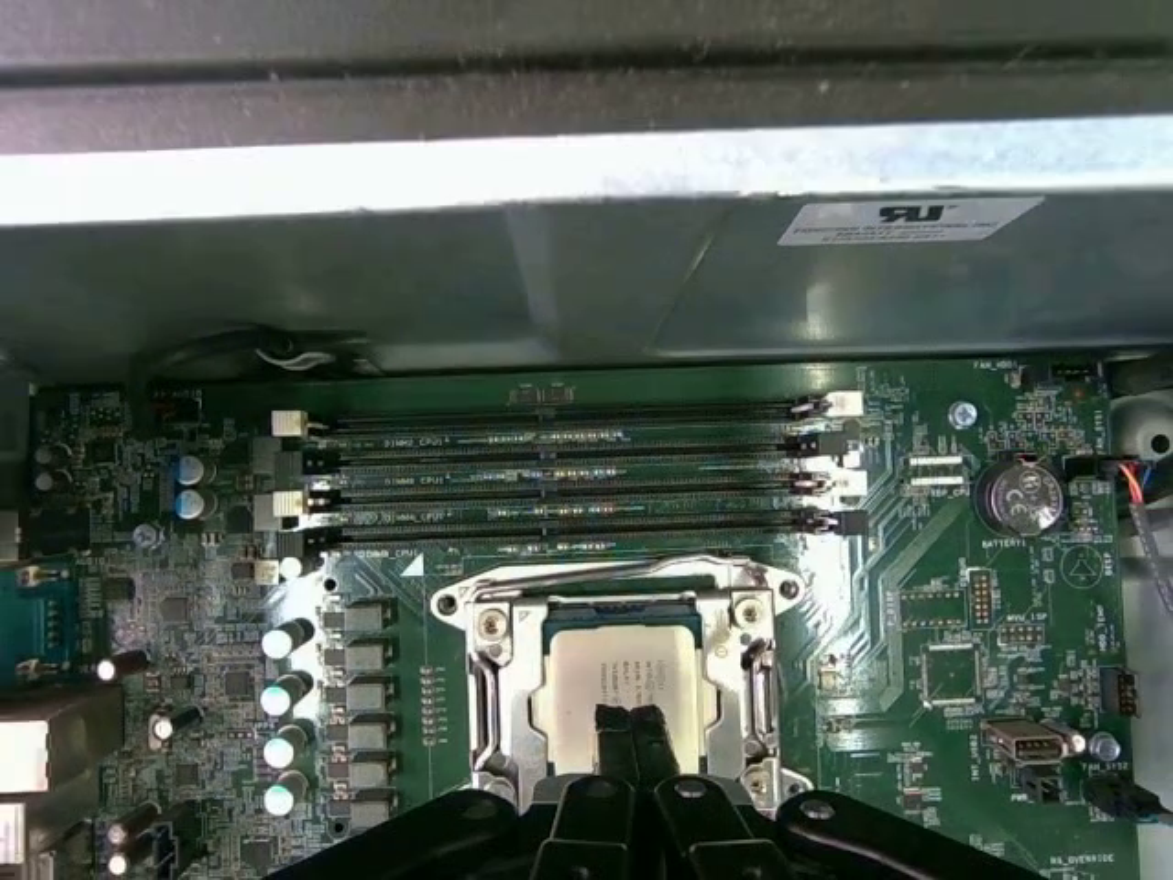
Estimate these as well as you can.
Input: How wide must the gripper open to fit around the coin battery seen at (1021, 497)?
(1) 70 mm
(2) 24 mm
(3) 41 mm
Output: (2)
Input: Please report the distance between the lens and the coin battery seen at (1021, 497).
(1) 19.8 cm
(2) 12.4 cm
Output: (1)
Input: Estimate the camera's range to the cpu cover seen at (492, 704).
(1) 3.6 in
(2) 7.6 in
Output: (2)
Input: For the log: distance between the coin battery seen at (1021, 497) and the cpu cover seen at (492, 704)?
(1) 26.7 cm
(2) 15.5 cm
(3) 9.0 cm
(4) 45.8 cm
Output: (2)
